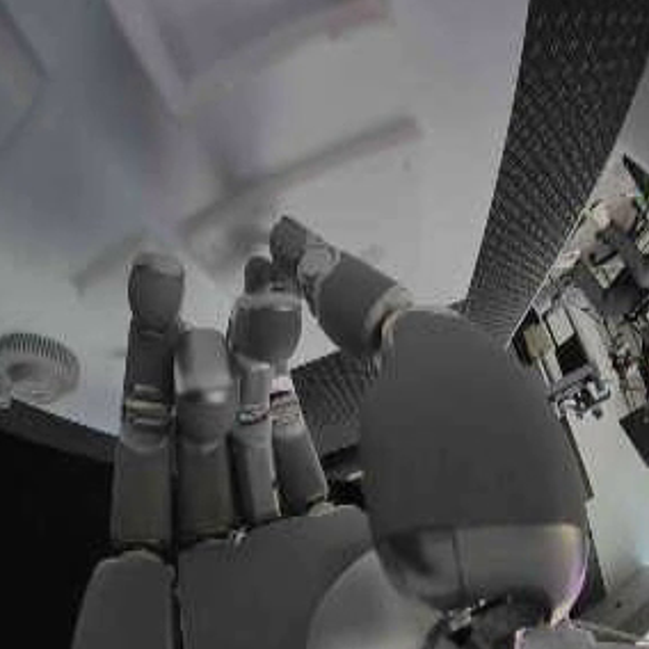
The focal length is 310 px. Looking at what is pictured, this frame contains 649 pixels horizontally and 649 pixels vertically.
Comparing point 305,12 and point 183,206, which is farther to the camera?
point 183,206

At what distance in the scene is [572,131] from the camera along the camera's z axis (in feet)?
0.437

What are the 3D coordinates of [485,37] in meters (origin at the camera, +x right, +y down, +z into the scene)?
(0.061, -0.089, 0.088)

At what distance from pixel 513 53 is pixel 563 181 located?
0.382 ft

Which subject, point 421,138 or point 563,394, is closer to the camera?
point 421,138

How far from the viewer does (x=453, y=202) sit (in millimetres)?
155

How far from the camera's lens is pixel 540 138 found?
0.136 meters

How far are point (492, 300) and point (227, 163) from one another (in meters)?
0.269

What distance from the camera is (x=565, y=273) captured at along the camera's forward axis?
218.4 centimetres

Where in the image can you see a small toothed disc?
(30, 369)

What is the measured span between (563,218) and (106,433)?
0.478 m

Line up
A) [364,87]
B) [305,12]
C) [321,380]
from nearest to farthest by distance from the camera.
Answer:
[305,12] < [364,87] < [321,380]

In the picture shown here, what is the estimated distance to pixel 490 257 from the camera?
0.717 feet

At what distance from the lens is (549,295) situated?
1.095 m

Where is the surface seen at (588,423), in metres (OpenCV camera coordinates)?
(2.557, 0.768, 2.234)

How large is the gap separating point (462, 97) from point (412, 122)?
0.024m

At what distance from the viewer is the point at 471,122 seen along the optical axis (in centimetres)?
11.7

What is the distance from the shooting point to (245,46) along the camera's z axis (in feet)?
0.261
